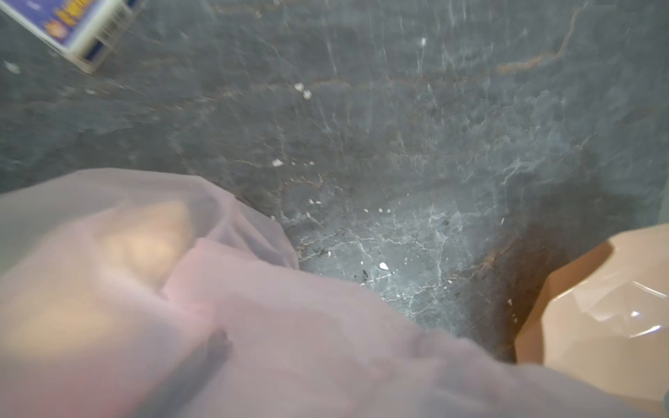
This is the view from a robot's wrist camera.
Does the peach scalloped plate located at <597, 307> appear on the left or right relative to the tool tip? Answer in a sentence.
To bring the tool in line with the peach scalloped plate located at <597, 307>, nudge it right.
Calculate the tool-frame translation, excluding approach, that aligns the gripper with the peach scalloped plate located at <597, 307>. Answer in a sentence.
To center the peach scalloped plate located at <597, 307> on the tool axis, the gripper moves 325 mm to the right and 130 mm down.
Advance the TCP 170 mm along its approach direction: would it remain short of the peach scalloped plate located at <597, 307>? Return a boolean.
False
